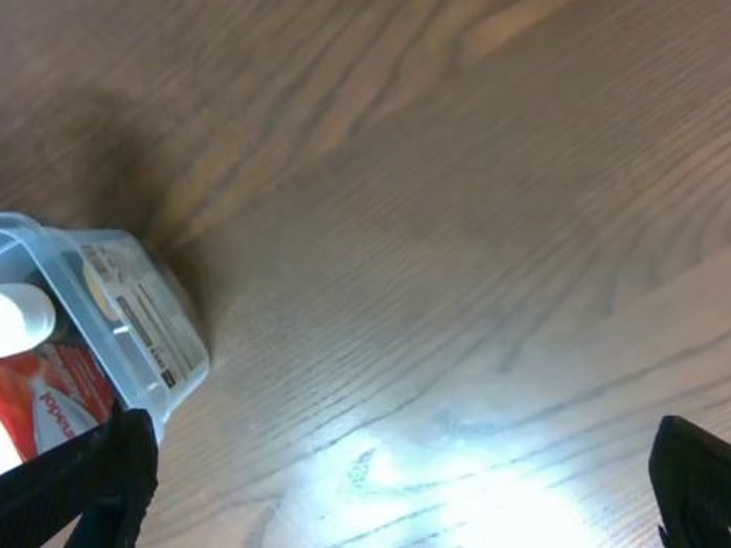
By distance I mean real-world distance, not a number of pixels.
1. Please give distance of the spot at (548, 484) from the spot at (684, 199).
206mm
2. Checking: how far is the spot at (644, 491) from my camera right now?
324mm
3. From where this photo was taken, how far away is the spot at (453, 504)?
337mm
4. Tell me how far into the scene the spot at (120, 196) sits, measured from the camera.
327mm
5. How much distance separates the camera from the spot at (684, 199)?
294mm
